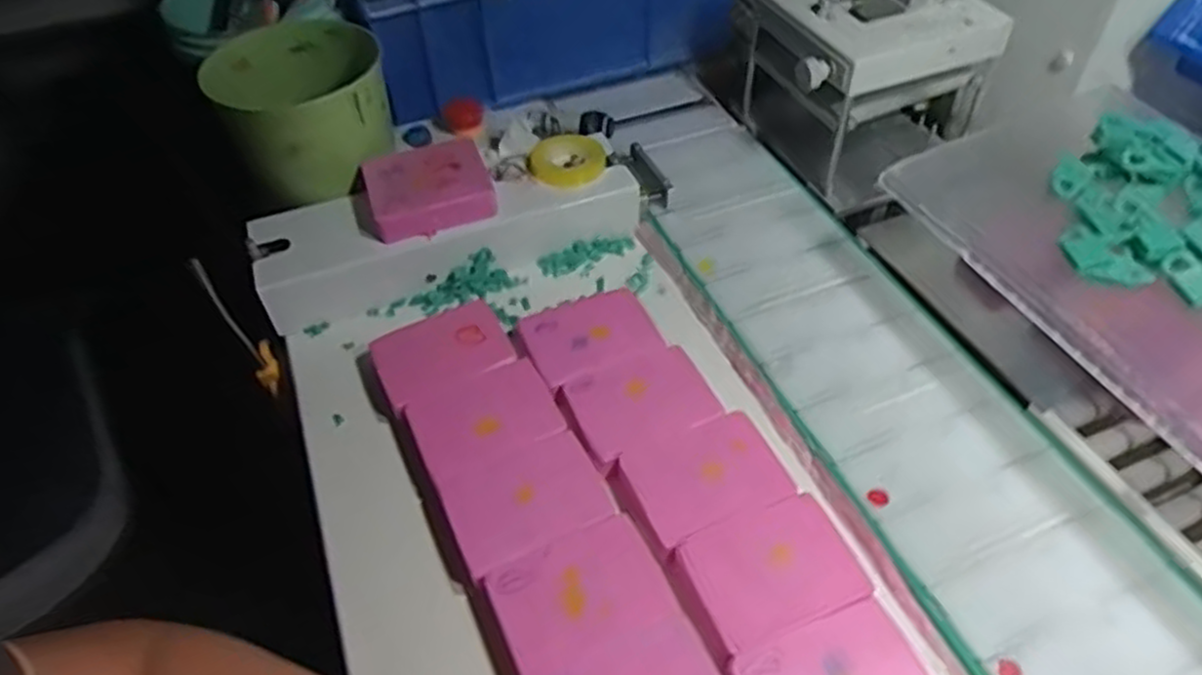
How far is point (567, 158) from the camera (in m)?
0.54
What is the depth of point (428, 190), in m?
0.51
